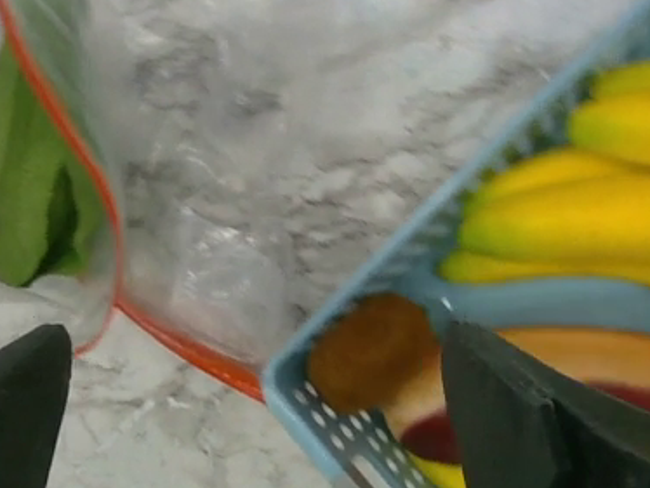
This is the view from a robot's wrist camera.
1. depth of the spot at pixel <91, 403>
About 0.479 m from the camera.
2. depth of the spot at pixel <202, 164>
About 0.448 m from the camera.
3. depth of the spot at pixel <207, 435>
About 0.451 m from the camera.
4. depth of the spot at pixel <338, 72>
About 0.418 m from the camera.
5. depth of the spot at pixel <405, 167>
About 0.406 m from the camera.
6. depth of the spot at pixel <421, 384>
About 0.362 m from the camera.
